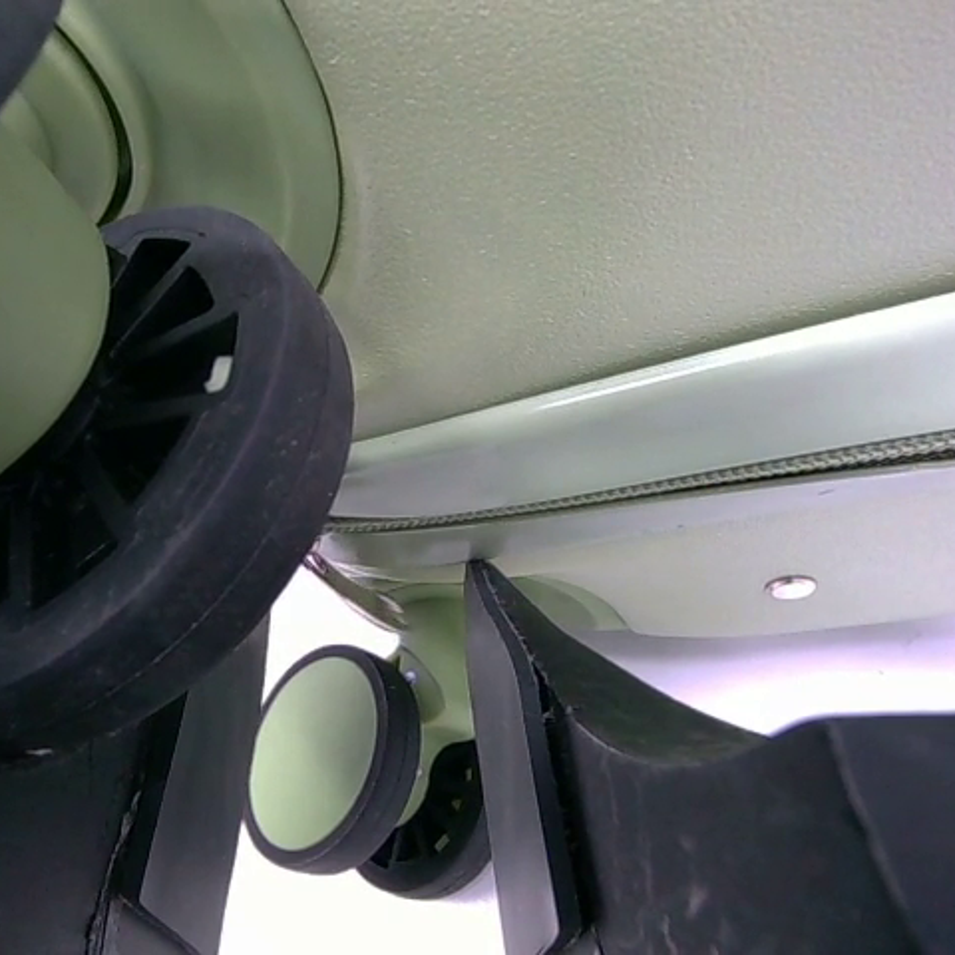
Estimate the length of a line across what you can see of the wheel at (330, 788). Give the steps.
True size ≈ 4.8 cm
Edges: (315, 872), (357, 649)
Apparent size = √((357 - 315)² + (872 - 649)²) = 227 px
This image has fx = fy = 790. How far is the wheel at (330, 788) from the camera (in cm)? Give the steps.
Distance from the camera = focal length · true size / apparent size = 790 · 4.8 / 227 = 16.7 cm
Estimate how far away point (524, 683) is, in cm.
8.9
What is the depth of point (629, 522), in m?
0.123
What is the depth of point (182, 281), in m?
0.077
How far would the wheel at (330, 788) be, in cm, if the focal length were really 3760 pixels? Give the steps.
Distance from the camera = focal length · true size / apparent size = 3760 · 4.8 / 227 = 79.5 cm
